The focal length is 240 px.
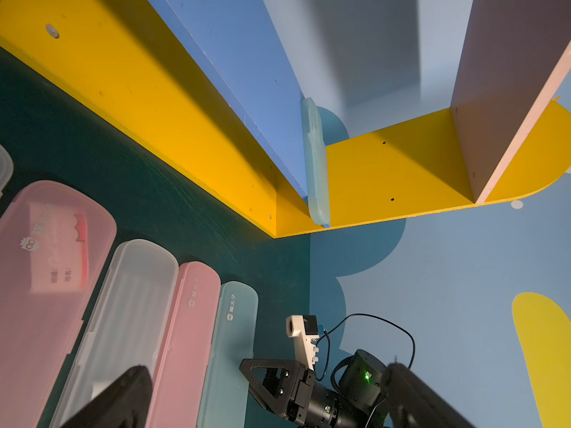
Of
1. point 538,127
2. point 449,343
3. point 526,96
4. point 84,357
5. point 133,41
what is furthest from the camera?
point 449,343

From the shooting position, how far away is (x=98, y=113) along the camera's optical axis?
0.247 m

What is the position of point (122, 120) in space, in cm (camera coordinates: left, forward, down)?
(18.2, 26.2, -9.7)

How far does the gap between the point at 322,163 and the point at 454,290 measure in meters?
0.533

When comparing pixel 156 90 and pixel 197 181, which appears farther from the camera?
pixel 197 181

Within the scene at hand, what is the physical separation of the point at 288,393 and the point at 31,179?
0.348 m

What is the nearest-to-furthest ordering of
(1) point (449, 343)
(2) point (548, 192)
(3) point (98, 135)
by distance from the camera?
(3) point (98, 135) < (1) point (449, 343) < (2) point (548, 192)

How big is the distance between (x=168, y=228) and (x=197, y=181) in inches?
3.47

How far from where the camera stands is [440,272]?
713 mm

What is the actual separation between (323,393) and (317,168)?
1.058ft

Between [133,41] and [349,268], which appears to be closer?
[133,41]

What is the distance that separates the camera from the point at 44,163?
0.652ft

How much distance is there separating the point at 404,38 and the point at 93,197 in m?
0.574

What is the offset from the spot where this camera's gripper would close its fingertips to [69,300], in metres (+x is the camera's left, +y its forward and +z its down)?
(0.175, 0.093, 0.010)

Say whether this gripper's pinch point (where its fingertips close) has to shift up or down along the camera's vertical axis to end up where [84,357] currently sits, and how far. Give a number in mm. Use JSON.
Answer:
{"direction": "down", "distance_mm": 58}

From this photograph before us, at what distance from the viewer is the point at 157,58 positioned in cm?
32.1

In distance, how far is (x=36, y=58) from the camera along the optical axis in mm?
199

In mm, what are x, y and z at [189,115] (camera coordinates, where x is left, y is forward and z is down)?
(146, 363, -137)

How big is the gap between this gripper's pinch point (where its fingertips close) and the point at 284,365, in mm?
276

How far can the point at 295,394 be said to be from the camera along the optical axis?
30.5cm

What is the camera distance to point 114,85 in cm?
26.0

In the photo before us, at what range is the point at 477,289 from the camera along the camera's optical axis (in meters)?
0.664

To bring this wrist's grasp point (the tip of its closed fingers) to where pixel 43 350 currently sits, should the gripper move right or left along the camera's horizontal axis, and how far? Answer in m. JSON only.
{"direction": "left", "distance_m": 0.179}

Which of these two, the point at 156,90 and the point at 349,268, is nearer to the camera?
the point at 156,90

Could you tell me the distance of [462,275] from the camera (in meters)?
0.690

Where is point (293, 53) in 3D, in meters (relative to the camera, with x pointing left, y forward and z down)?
(-0.014, 0.516, -0.305)

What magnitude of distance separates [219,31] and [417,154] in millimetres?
428
